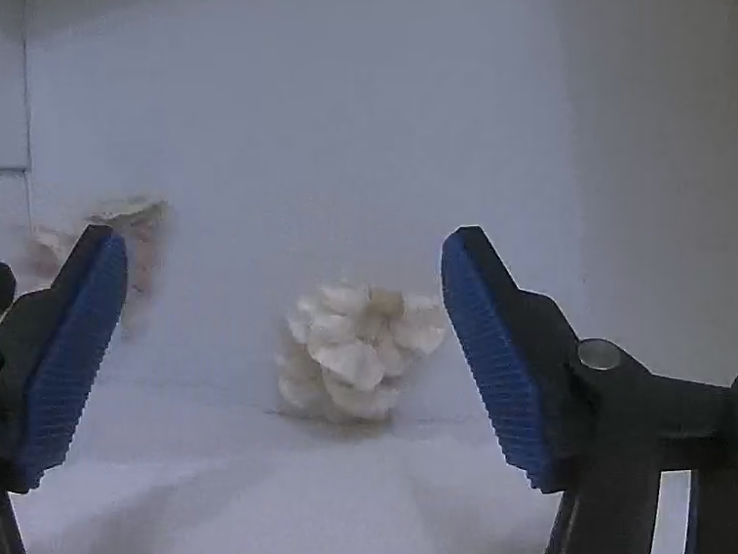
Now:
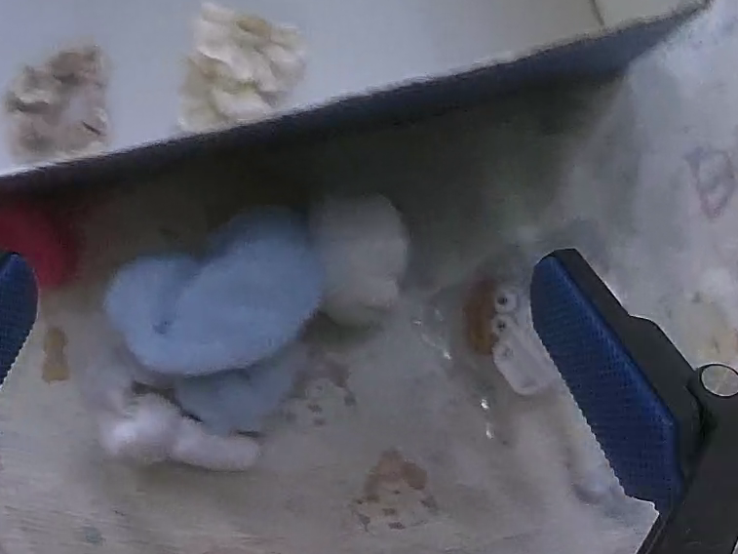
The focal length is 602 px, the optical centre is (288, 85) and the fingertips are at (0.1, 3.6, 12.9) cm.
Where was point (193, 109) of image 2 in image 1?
[297, 380]
